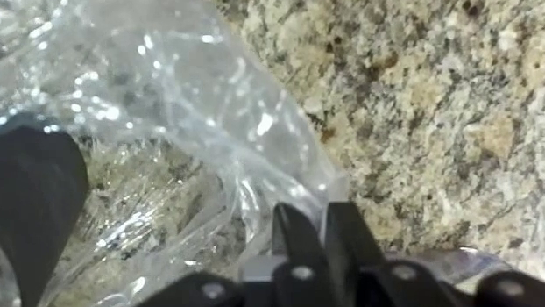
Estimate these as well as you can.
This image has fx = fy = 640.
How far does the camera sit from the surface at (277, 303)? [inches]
~4.6 in.

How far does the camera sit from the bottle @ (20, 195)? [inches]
~8.1 in.

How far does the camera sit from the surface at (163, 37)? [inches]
~12.3 in.

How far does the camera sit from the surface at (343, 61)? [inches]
~13.2 in.

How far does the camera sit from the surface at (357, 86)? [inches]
~13.4 in.

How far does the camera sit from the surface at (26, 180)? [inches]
~8.7 in.

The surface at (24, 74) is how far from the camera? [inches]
~11.8 in.

